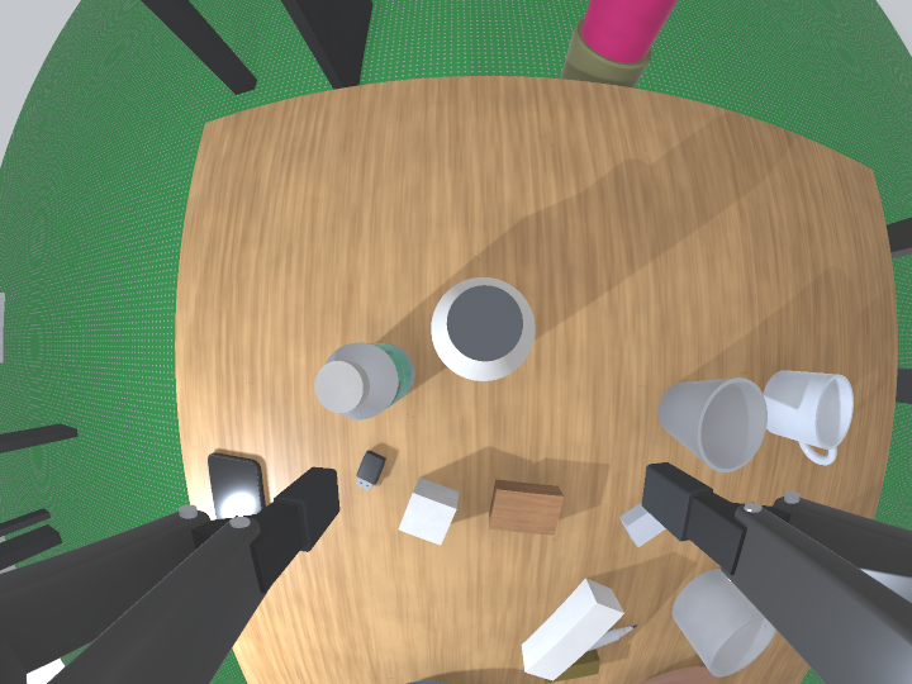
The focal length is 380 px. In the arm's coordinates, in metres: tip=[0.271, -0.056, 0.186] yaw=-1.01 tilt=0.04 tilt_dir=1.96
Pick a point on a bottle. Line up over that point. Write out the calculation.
Bottle: at (483, 328)
Spot straight below the gripper: (485, 400)
Offset right in the image ~ -0.003 m
Offset up in the image ~ 0.053 m
Image right, in the arm's axes = (cos(yaw), sin(yaw)) = (cos(-1.01), sin(-1.01)) = (0.532, -0.847)
Image up, in the arm's axes = (-sin(yaw), cos(yaw)) = (0.847, 0.532)
Move = offset right * image right + offset up * image up = -0.003 * (0.532, -0.847) + 0.053 * (0.847, 0.532) = (0.043, 0.031) m
New position = tip + move = (0.271, -0.056) + (0.043, 0.031) = (0.314, -0.025) m
Distance to move = sqrt(0.043**2 + 0.031**2) = 0.053 m
Lined up to begin with (within 0.02 m)? 0.053 >= 0.02, so no
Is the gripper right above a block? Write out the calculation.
Block: at (525, 507)
Spot straight below the gripper: (485, 400)
Offset right in the image ~ 0.034 m
Offset up in the image ~ -0.087 m
Image right, in the arm's axes = (cos(yaw), sin(yaw)) = (cos(-1.01), sin(-1.01)) = (0.532, -0.847)
Image up, in the arm's axes = (-sin(yaw), cos(yaw)) = (0.847, 0.532)
Move = offset right * image right + offset up * image up = 0.034 * (0.532, -0.847) + (-0.087) * (0.847, 0.532) = (-0.056, -0.075) m
New position = tip + move = (0.271, -0.056) + (-0.056, -0.075) = (0.215, -0.131) m
Distance to move = sqrt((-0.056)**2 + (-0.075)**2) = 0.094 m
Lined up (within 0.02 m)? 0.094 >= 0.02, so no
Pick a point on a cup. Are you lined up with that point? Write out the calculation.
Cup: at (722, 423)
Spot straight below the gripper: (485, 400)
Offset right in the image ~ 0.208 m
Offset up in the image ~ -0.022 m
Image right, in the arm's axes = (cos(yaw), sin(yaw)) = (cos(-1.01), sin(-1.01)) = (0.532, -0.847)
Image up, in the arm's axes = (-sin(yaw), cos(yaw)) = (0.847, 0.532)
Move = offset right * image right + offset up * image up = 0.208 * (0.532, -0.847) + (-0.022) * (0.847, 0.532) = (0.092, -0.188) m
New position = tip + move = (0.271, -0.056) + (0.092, -0.188) = (0.363, -0.244) m
Distance to move = sqrt(0.092**2 + (-0.188)**2) = 0.209 m
Lined up (within 0.02 m)? 0.209 >= 0.02, so no
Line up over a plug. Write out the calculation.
Plug: at (370, 469)
Spot straight below the gripper: (485, 400)
Offset right in the image ~ -0.098 m
Offset up in the image ~ -0.061 m
Image right, in the arm's axes = (cos(yaw), sin(yaw)) = (cos(-1.01), sin(-1.01)) = (0.532, -0.847)
Image up, in the arm's axes = (-sin(yaw), cos(yaw)) = (0.847, 0.532)
Move = offset right * image right + offset up * image up = -0.098 * (0.532, -0.847) + (-0.061) * (0.847, 0.532) = (-0.104, 0.051) m
New position = tip + move = (0.271, -0.056) + (-0.104, 0.051) = (0.167, -0.005) m
Distance to move = sqrt((-0.104)**2 + 0.051**2) = 0.116 m
Lined up to begin with (within 0.02 m)? 0.116 >= 0.02, so no
